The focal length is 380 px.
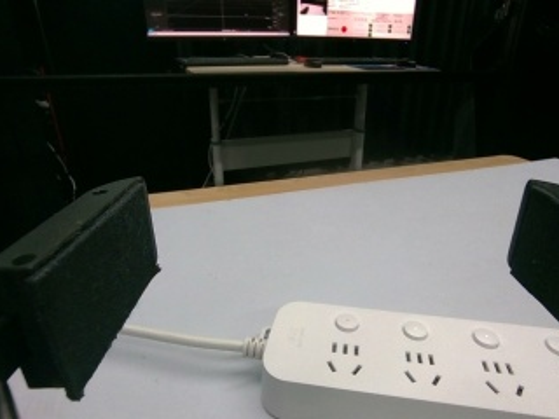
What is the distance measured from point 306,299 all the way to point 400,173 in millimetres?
460

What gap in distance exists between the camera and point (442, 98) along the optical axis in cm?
262.0

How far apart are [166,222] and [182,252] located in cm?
7.8

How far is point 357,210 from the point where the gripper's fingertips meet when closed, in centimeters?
37.9

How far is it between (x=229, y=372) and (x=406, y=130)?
268.3 cm

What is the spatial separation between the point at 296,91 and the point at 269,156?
0.583 meters

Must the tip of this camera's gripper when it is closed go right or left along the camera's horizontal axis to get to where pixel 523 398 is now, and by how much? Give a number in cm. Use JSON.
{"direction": "right", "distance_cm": 10.7}

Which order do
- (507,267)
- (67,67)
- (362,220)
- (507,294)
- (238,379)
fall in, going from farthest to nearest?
(67,67), (362,220), (507,267), (507,294), (238,379)

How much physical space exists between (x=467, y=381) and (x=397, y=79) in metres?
1.306

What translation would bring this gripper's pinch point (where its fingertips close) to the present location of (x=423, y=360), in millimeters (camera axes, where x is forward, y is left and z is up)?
(99, -65, -84)

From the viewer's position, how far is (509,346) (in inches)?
8.51

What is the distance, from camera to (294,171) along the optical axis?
2.313 metres

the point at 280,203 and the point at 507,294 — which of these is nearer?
the point at 507,294

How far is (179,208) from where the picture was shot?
19.34 inches

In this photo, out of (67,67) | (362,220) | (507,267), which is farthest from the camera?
(67,67)

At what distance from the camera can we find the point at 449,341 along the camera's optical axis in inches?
8.72

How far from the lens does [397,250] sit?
1.267 feet

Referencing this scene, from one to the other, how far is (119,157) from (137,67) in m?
0.456

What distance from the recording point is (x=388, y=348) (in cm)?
21.9

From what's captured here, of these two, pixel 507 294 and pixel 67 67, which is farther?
pixel 67 67

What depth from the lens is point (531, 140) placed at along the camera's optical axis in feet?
3.874

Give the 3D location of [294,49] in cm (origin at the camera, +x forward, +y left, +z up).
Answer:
(181.6, -7.4, 76.7)

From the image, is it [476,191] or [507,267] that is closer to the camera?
[507,267]

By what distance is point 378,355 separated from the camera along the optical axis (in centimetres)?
21.4

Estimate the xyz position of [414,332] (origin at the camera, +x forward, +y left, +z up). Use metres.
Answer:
(0.226, -0.083, -0.075)

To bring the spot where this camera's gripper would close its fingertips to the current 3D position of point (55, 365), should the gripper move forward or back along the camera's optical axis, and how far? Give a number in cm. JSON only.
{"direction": "back", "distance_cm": 4.5}

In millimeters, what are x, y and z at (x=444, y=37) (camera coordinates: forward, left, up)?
(2171, -976, 1017)
